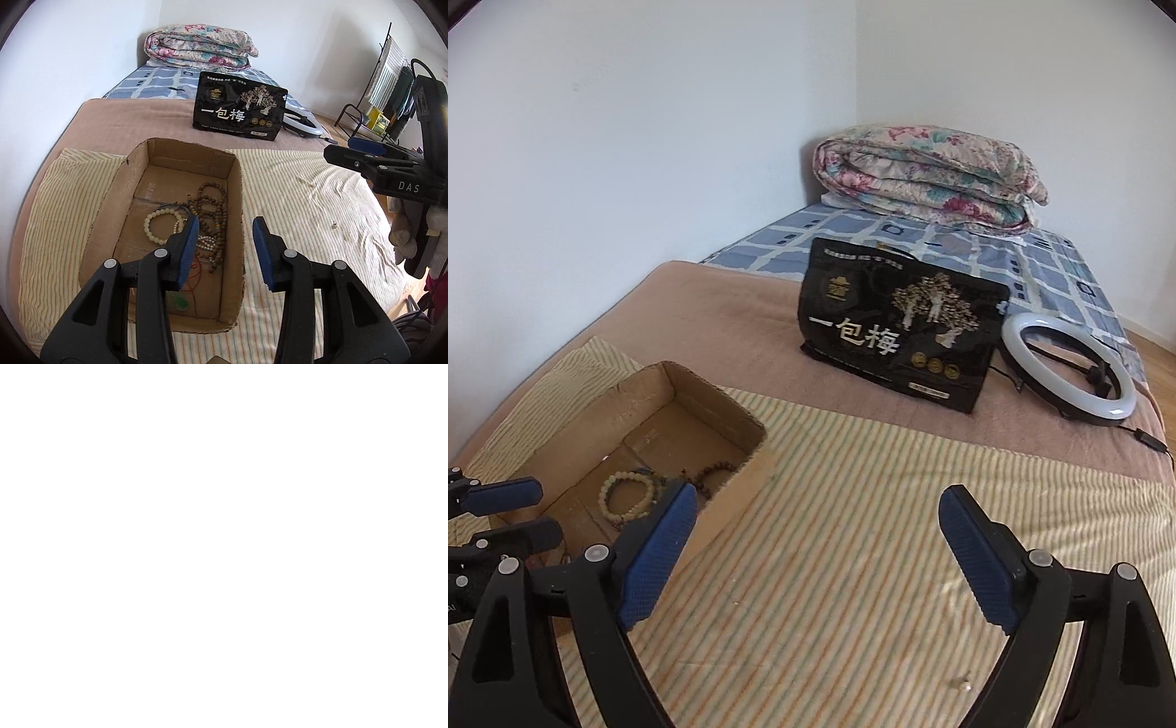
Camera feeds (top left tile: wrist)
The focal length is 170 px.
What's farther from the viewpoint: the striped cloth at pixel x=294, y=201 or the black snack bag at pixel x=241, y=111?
black snack bag
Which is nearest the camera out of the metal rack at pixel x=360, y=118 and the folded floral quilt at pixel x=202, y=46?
folded floral quilt
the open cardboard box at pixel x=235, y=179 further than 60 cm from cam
no
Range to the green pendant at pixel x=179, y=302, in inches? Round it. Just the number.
6
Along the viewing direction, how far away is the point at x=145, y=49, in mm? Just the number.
757
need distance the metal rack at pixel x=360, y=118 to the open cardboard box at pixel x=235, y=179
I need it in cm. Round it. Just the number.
196
